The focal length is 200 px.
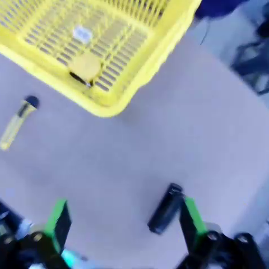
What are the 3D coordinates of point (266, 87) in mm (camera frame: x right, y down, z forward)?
(1016, -361, 1304)

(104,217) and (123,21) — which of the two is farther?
(104,217)

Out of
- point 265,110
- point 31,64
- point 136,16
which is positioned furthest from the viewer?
point 265,110

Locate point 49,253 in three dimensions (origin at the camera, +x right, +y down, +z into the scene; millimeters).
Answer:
(-38, 54, 76)

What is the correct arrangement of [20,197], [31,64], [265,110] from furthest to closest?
1. [265,110]
2. [20,197]
3. [31,64]

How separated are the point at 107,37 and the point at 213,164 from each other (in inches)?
14.94

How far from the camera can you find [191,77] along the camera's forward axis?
1.444 ft

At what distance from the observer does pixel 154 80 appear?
433mm

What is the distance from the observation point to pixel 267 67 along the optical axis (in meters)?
1.009

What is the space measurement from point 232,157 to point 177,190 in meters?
0.161

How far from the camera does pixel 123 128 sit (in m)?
0.434

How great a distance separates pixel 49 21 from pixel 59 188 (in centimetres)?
39.4

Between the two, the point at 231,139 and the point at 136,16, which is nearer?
the point at 136,16

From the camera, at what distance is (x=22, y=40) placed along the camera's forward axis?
39.5cm

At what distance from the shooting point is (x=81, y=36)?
407 millimetres

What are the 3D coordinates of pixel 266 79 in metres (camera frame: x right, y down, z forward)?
(1.083, -0.448, 1.378)

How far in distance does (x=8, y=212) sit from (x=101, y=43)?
59.2 cm

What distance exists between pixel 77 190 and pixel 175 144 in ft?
0.801

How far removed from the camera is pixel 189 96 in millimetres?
443

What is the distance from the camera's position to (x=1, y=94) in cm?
40.4

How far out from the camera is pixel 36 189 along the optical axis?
16.76 inches

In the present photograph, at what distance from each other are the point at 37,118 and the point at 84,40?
20.4cm

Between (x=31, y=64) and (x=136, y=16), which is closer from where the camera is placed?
(x=31, y=64)
